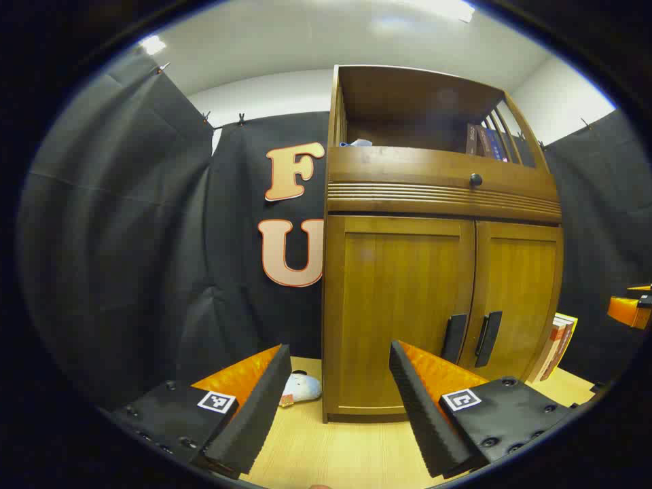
the round knob depth estimate:
18.5 cm
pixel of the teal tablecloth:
Not visible
estimated 3D distance, the spot at (390, 298) to the spot at (518, 185):
23.6 cm
